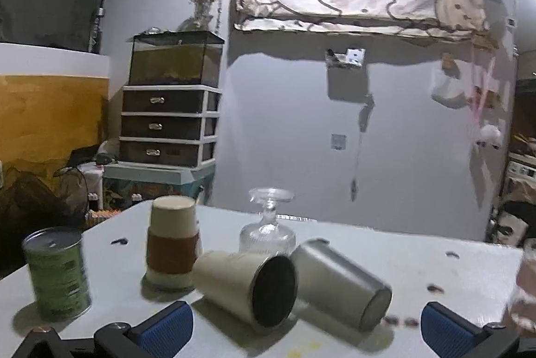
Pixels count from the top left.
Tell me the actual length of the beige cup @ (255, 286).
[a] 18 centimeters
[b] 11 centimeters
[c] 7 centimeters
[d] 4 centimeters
b
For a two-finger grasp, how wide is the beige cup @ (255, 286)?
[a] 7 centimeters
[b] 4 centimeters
a
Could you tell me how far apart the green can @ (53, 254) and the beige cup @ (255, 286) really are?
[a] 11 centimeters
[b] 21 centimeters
b
